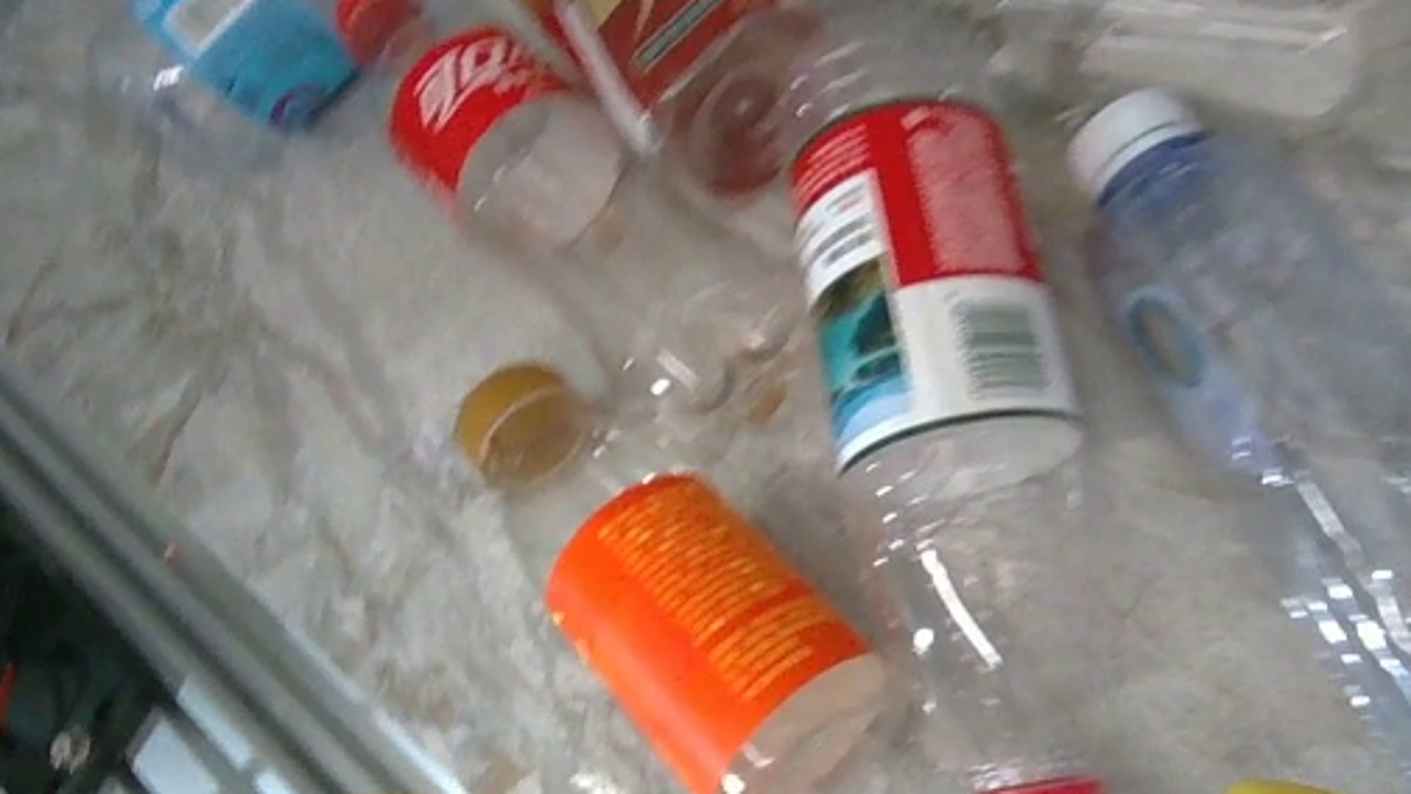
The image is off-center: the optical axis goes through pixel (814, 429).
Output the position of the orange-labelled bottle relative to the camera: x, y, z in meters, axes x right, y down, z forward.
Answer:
(-0.026, 0.048, 0.264)
